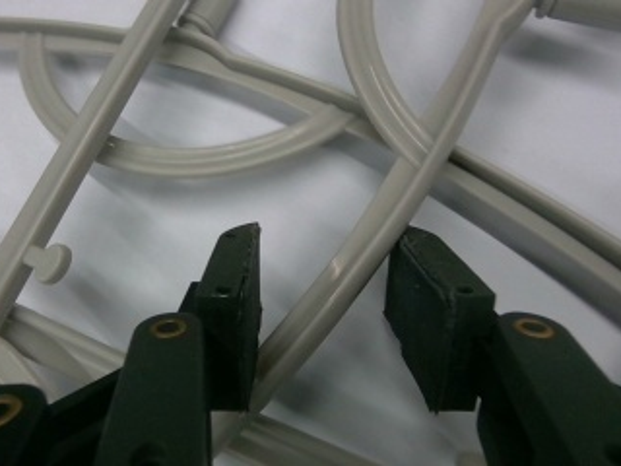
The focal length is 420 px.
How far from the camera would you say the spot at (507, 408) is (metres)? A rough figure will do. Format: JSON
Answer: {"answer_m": 0.06}
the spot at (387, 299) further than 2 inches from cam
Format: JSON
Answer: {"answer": true}
